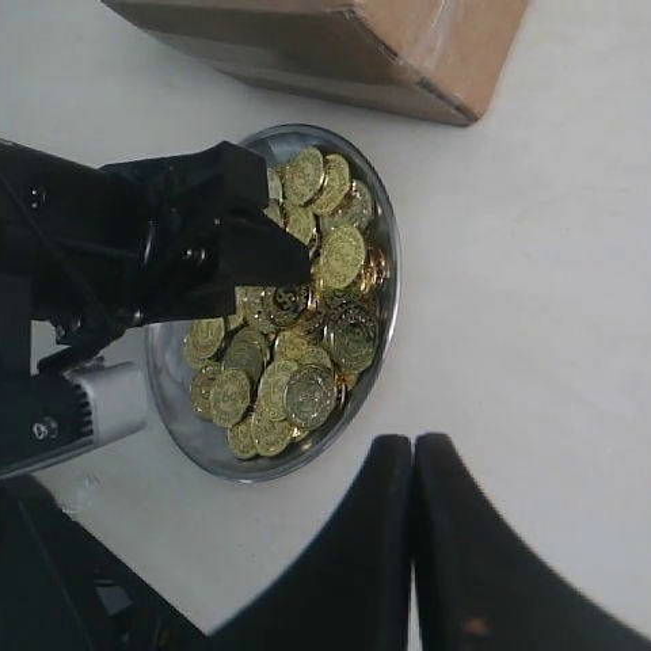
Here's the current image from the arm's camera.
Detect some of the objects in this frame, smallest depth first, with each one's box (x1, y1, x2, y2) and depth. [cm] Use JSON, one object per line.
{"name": "brown cardboard box", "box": [104, 0, 528, 125], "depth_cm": 28.6}
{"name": "gold coin", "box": [283, 366, 338, 431], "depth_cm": 33.7}
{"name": "gold coin", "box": [324, 304, 378, 373], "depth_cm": 33.8}
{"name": "gold coin", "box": [297, 344, 334, 368], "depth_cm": 34.8}
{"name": "gold coin", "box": [251, 411, 293, 457], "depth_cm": 35.1}
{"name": "gold coin", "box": [256, 359, 298, 420], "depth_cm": 35.1}
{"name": "gold coin", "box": [320, 226, 366, 289], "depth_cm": 35.2}
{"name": "gold coin", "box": [321, 180, 376, 231], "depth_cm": 35.7}
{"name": "gold coin", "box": [274, 330, 309, 363], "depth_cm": 35.9}
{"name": "gold coin", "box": [226, 418, 256, 460], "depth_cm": 36.5}
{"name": "gold coin", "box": [312, 155, 351, 214], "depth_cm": 37.0}
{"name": "gold coin", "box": [210, 369, 251, 427], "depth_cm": 37.0}
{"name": "gold coin", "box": [222, 335, 264, 382], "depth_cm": 37.9}
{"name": "gold coin", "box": [283, 146, 326, 205], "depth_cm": 38.7}
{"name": "gold coin", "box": [285, 205, 317, 247], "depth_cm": 38.8}
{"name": "gold coin", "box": [189, 363, 221, 420], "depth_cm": 39.7}
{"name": "gold coin", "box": [263, 201, 285, 228], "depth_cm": 40.3}
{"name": "gold coin", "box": [267, 168, 283, 203], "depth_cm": 40.5}
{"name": "gold coin", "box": [189, 319, 225, 358], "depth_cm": 40.7}
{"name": "gold coin", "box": [183, 335, 210, 370], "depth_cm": 40.7}

